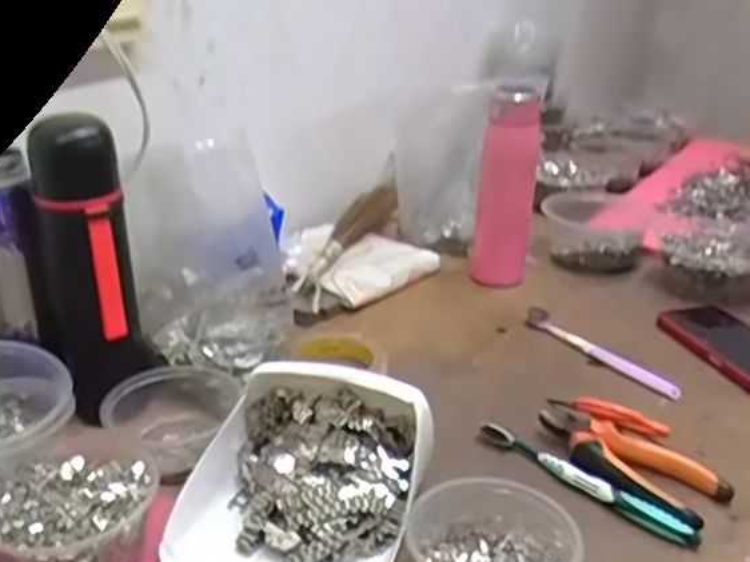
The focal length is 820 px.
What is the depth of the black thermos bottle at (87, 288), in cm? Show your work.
Edge pixels: (31, 128), (99, 423)
Actual size across the line of sight ≈ 23.9 cm
Apparent size = √((99 − 31)² + (423 − 128)²) = 303 px
Depth = focal length × actual size ÷ apparent size = 820 × 23.9 ÷ 303 = 64.7 cm
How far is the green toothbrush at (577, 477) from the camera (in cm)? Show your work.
Edge pixels: (481, 424), (698, 543)
Actual size across the line of sight ≈ 18.8 cm
Apparent size = √((698 − 481)² + (543 − 424)²) = 247 px
Depth = focal length × actual size ÷ apparent size = 820 × 18.8 ÷ 247 = 62.4 cm
